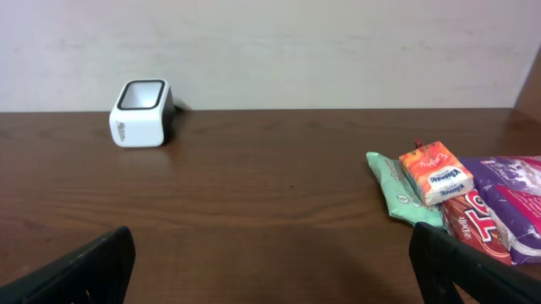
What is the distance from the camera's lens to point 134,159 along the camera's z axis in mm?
452

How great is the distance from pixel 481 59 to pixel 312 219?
548 mm

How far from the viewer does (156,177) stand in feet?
1.34

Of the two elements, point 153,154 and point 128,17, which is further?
point 128,17

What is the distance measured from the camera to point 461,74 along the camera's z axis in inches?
23.44

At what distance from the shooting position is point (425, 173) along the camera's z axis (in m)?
0.32

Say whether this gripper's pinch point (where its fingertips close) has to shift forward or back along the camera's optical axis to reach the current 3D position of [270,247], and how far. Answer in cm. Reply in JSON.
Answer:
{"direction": "forward", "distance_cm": 20.5}

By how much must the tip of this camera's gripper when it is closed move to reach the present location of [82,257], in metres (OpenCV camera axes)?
(-0.049, -0.006, -0.022)

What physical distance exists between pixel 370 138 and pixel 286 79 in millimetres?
211

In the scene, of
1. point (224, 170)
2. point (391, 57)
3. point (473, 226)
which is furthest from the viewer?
point (391, 57)

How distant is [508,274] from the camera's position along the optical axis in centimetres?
6.3

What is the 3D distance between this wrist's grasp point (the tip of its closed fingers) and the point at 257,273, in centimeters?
19.9

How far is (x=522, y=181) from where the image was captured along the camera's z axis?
30.3 centimetres

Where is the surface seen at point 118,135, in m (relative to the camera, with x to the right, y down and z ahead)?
(-0.249, -0.026, 0.455)

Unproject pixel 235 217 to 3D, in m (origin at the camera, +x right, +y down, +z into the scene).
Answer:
(-0.040, 0.083, 0.340)

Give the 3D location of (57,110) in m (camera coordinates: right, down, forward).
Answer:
(-0.476, -0.092, 0.613)

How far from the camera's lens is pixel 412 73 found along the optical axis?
0.59 m

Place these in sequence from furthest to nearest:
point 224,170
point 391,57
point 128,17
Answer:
point 391,57 > point 128,17 > point 224,170

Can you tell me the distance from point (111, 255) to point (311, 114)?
0.55m

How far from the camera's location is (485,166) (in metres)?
0.33

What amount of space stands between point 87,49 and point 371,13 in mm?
563

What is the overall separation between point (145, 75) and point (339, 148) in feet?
1.37

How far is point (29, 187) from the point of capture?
0.39m

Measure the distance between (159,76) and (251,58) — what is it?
0.20 meters

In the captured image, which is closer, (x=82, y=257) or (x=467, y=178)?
(x=82, y=257)

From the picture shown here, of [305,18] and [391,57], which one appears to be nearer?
[305,18]

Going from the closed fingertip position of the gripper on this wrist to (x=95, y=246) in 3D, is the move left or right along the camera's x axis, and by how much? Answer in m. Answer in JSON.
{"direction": "left", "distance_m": 0.050}
